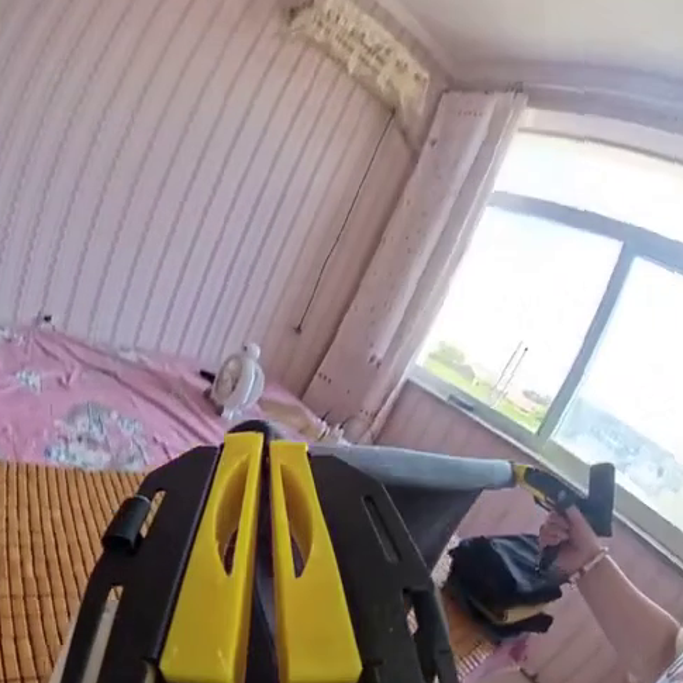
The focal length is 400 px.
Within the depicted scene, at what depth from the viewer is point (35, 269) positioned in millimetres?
1673

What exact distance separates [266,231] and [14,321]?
1583mm

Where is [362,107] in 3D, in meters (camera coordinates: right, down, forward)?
(0.193, -1.615, 2.572)

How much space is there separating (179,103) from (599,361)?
277.2 cm

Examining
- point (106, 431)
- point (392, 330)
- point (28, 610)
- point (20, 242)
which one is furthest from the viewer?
point (392, 330)

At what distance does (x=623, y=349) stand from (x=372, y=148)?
2.085m

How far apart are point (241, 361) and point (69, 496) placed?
1.082 metres

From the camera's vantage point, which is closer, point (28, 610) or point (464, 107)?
point (28, 610)

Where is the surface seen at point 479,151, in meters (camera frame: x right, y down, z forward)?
(1.009, -1.386, 2.706)

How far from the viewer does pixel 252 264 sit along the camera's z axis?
2519mm

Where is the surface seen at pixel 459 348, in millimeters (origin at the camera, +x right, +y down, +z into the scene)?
(839, 28, 2813)

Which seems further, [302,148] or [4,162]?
[302,148]

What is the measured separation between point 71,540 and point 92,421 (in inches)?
24.28

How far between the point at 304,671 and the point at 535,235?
9.943ft

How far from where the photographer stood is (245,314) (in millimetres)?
2613

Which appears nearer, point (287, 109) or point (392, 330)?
point (287, 109)

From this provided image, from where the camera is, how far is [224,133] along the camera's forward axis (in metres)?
2.089

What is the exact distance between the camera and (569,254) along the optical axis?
2456 mm

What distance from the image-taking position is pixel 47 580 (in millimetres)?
534

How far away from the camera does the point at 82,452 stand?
1.002 metres

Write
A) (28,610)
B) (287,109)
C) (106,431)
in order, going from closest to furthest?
(28,610) < (106,431) < (287,109)

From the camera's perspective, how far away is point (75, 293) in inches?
73.02

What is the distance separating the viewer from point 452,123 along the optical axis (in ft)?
9.277
